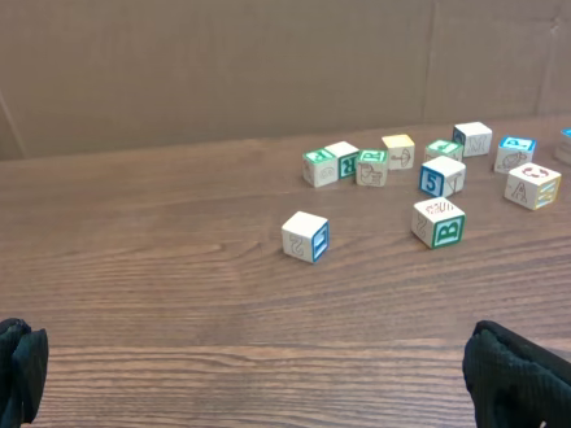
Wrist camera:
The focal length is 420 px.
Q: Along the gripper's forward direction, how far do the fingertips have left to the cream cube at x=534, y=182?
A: 11.0 inches.
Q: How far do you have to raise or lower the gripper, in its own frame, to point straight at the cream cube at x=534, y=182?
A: 3.4 inches down.
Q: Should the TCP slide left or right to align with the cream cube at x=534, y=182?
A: Right.
